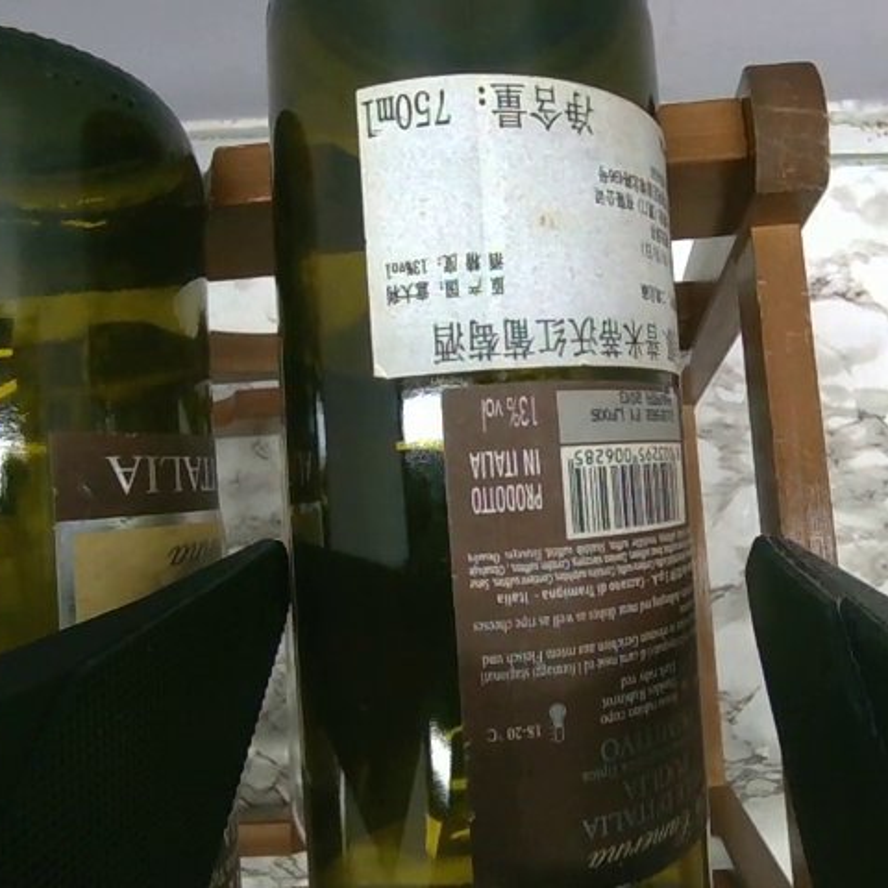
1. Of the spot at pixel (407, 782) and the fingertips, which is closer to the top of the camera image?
The fingertips are nearer the top of the camera image than the spot at pixel (407, 782).
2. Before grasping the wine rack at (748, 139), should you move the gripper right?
yep
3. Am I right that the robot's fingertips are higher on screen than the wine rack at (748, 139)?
Nope.
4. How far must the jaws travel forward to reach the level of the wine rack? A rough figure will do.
Estimated 8 cm.
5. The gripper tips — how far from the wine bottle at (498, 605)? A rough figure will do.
The wine bottle at (498, 605) is 3 cm away.
